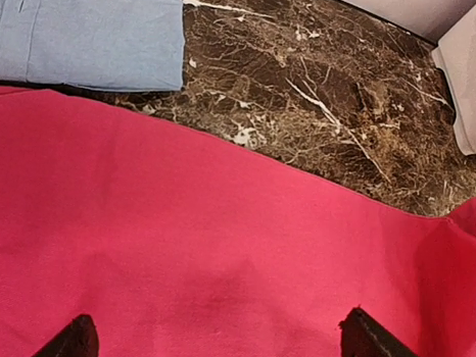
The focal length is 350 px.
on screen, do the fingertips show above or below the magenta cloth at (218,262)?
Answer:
below
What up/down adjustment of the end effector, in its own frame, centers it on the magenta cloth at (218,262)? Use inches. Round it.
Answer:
4 in down
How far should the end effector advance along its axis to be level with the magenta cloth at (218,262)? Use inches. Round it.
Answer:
5 in
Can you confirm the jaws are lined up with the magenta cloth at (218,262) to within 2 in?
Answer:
nope
